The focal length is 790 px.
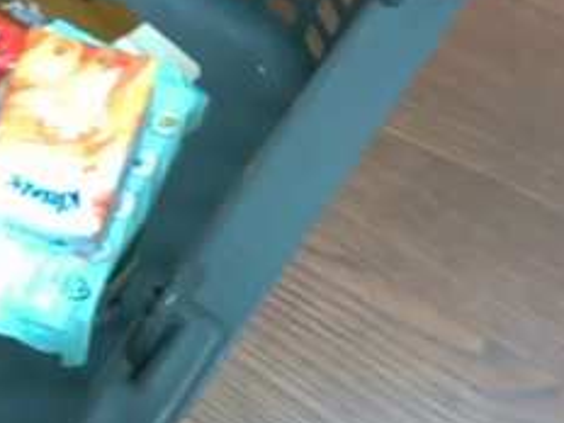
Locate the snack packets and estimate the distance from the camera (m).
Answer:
(3,164), 0.268 m

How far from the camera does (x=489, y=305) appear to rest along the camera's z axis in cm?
45.5

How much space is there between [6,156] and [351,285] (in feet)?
0.75

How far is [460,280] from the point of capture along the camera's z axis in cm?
45.8

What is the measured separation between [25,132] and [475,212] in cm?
28.1

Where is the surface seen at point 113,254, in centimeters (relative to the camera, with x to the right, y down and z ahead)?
(-6.2, 1.6, 28.7)

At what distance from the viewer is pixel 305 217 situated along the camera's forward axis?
15.8 centimetres

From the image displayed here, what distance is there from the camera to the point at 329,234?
1.494ft

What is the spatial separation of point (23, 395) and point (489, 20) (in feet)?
1.18

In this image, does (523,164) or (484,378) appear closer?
(484,378)

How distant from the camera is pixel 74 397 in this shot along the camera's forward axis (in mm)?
368

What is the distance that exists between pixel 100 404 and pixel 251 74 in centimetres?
33.9

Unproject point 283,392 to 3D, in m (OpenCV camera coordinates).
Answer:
(-0.001, 0.093, 0.419)

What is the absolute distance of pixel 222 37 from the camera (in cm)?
45.7

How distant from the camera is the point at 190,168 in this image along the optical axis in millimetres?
425

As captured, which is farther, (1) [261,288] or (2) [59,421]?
(2) [59,421]

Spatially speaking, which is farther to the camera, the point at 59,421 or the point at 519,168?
the point at 519,168

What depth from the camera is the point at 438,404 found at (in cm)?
43.0
